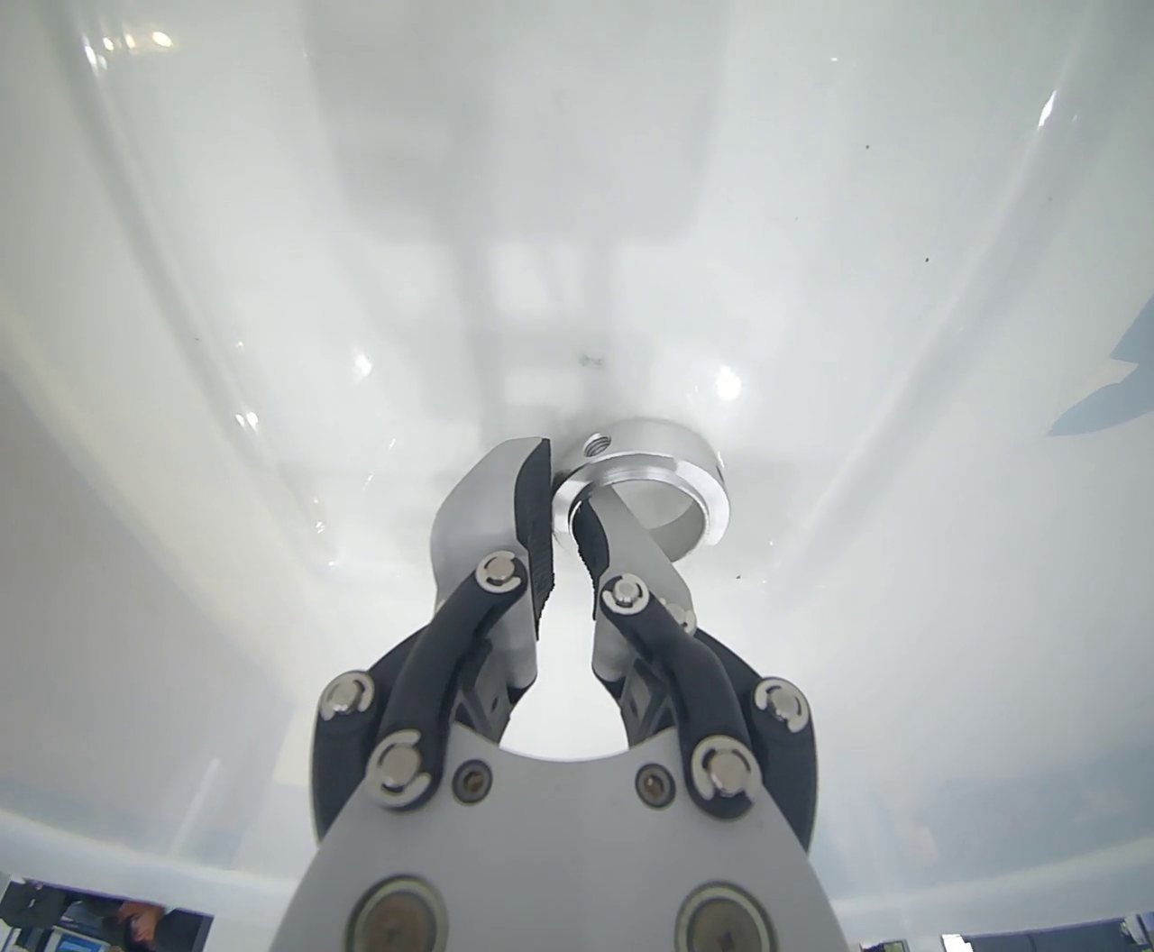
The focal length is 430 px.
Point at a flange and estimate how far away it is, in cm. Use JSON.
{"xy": [667, 474], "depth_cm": 10.9}
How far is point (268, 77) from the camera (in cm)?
6.7
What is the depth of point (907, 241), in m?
0.08
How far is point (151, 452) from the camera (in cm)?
12.3
